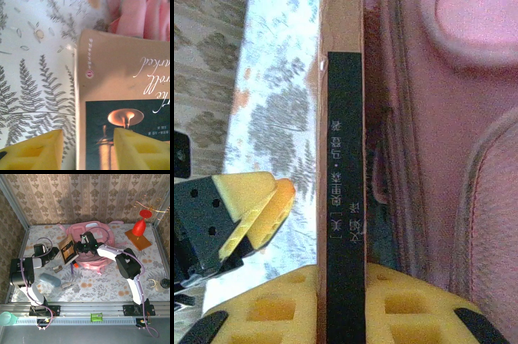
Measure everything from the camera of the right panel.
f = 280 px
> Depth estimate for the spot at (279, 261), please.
Maybe 306 millimeters.
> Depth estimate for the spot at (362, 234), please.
Maybe 72 millimeters.
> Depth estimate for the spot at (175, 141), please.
Maybe 233 millimeters.
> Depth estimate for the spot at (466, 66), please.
Maybe 92 millimeters.
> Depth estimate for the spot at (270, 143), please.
Maybe 345 millimeters.
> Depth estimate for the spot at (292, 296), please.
Maybe 70 millimeters.
